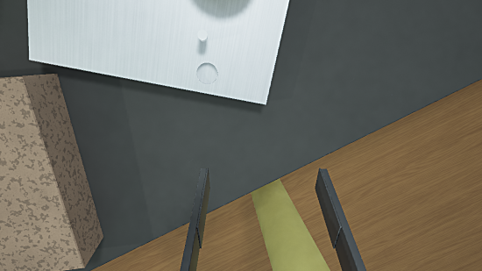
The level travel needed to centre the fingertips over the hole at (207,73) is 2.1 inches.
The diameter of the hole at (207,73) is 0.7 inches.
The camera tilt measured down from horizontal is 73 degrees.
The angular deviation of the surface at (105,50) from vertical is 90 degrees.
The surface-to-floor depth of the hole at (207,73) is 0.2 inches.
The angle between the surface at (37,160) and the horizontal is 0 degrees.
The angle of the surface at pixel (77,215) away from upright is 0 degrees.
